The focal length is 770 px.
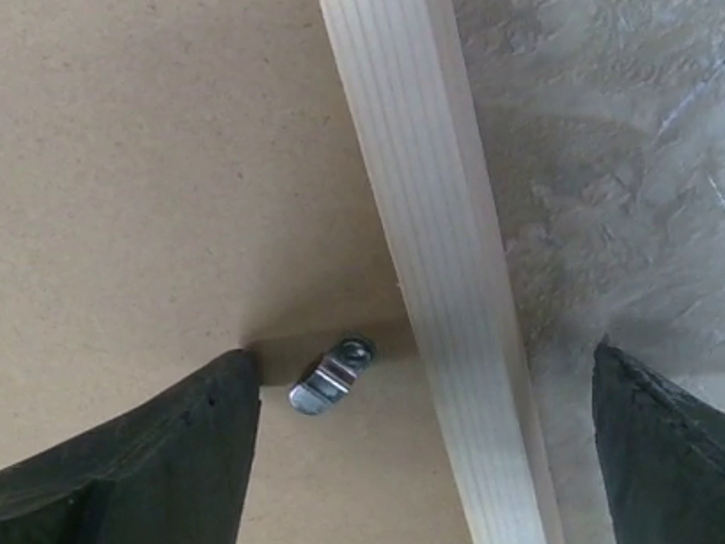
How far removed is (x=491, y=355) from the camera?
0.450 feet

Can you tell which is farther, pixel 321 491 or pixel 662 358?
pixel 321 491

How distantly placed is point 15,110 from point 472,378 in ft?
0.315

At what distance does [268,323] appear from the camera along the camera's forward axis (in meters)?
0.157

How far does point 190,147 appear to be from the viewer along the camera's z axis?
0.459 ft

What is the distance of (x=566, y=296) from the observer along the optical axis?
14.2 cm

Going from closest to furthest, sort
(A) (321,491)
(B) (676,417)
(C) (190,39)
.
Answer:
(B) (676,417), (C) (190,39), (A) (321,491)

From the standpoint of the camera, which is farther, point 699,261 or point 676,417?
point 699,261

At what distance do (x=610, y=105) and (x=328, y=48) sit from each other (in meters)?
0.047

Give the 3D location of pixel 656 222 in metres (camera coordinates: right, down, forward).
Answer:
(0.051, -0.009, 0.130)

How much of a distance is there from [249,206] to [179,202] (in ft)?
0.044

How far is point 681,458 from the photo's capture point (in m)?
0.094

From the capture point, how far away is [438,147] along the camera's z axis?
0.394 feet

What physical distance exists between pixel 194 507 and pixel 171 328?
0.199 feet

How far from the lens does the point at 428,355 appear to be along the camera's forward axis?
0.140 metres

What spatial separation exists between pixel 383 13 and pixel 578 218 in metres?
0.050

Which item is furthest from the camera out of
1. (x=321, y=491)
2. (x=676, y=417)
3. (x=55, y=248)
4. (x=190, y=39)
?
(x=321, y=491)

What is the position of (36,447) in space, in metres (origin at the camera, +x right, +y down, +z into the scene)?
(-0.076, 0.041, 0.191)

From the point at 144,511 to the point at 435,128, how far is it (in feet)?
0.220

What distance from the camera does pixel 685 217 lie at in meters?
0.128

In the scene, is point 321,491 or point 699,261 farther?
point 321,491

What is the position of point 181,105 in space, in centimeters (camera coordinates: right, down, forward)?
(-3.1, -2.9, 13.6)

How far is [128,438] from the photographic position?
3.90 inches
